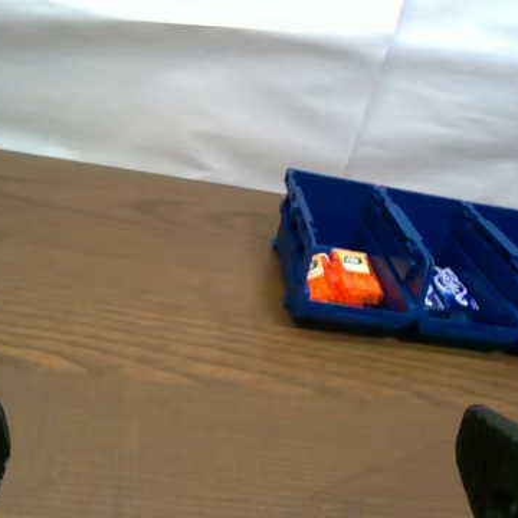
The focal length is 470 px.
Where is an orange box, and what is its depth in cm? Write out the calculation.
Position in the image: (359, 288)
Edges: (345, 249), (364, 304)
Size in pixels = √((364 − 345)² + (304 − 249)²) = 58 px
Real size ≈ 5.3 cm
Depth = focal length × real size / size in pixels = 470 × 5.3 / 58 = 42.9 cm
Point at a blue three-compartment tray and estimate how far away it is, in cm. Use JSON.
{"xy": [512, 253], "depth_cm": 40.4}
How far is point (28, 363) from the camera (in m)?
0.31
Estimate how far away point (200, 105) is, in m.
0.56
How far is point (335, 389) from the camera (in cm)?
34.7
